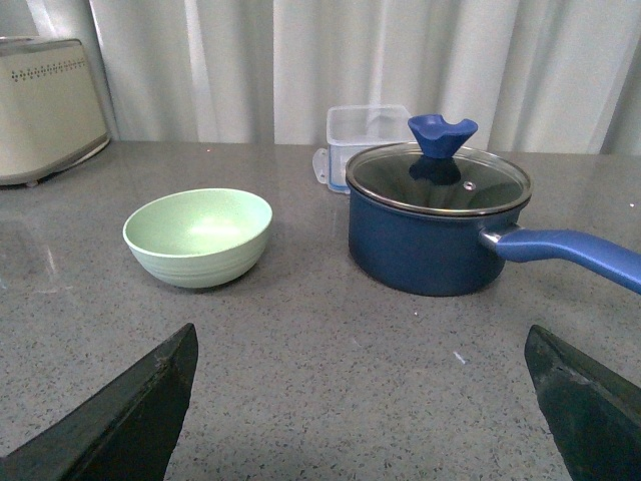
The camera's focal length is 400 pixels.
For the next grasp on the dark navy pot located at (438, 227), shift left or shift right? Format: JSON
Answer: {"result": "right"}
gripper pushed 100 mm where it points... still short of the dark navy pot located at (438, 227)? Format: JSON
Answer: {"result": true}
